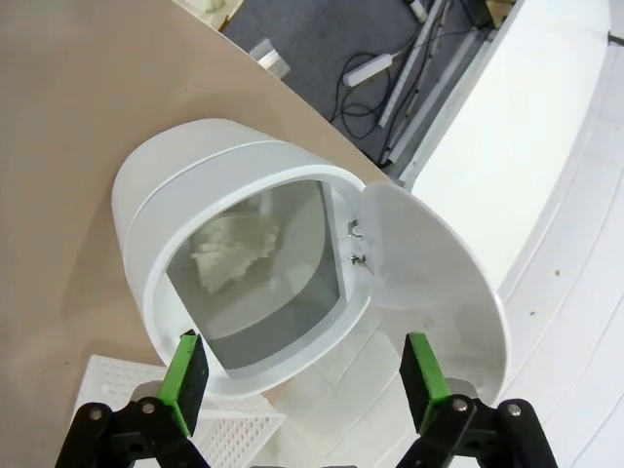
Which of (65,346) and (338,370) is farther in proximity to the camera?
(338,370)

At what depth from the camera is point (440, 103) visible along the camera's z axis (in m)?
1.718

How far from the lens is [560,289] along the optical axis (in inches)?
41.85

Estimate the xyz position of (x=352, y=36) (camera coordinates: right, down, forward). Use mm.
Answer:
(160, -828, 1253)

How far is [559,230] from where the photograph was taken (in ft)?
3.670

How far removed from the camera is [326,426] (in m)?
1.591

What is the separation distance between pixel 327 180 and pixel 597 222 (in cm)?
135.6

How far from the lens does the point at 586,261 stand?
101.6 cm

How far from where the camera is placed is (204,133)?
200 millimetres

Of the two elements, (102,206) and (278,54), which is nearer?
(102,206)

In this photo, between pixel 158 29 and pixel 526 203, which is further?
pixel 526 203

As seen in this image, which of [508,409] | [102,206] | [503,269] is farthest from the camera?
[503,269]

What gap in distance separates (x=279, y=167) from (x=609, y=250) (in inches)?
53.67

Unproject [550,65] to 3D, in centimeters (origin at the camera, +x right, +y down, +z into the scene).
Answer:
(47.7, -35.5, 53.2)

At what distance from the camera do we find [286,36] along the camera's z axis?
3.630 feet

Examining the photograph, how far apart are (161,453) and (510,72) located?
613mm

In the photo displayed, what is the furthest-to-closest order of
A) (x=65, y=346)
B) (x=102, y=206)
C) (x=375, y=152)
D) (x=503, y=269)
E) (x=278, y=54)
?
1. (x=375, y=152)
2. (x=278, y=54)
3. (x=503, y=269)
4. (x=65, y=346)
5. (x=102, y=206)

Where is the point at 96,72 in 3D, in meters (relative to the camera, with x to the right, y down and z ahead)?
(-0.140, -0.110, 0.180)

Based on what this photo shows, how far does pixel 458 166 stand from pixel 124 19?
45.1cm

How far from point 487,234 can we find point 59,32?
27.94 inches

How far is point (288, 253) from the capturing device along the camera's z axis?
10.82 inches

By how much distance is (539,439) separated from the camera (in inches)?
2.76

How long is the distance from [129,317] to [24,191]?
0.141m
